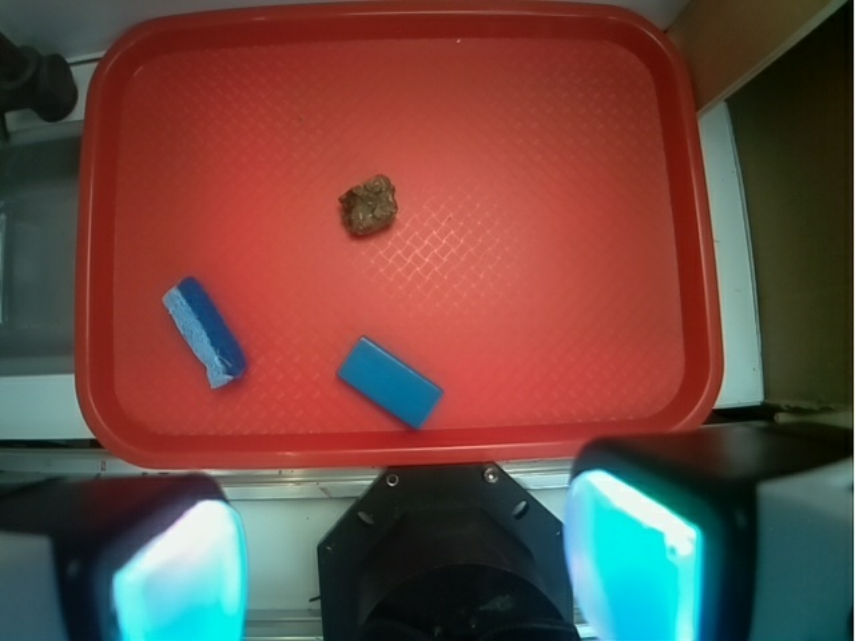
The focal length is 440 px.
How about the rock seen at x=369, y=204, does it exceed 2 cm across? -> Yes.
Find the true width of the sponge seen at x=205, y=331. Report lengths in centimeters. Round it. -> The sponge seen at x=205, y=331: about 2 cm.
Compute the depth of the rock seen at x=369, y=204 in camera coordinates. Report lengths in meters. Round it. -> It's about 0.26 m away.
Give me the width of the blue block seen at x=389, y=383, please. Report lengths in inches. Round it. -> Best guess: 1 in.
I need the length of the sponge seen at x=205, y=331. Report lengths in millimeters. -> That's around 63 mm.
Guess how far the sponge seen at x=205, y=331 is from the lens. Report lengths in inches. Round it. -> 10 in or so.
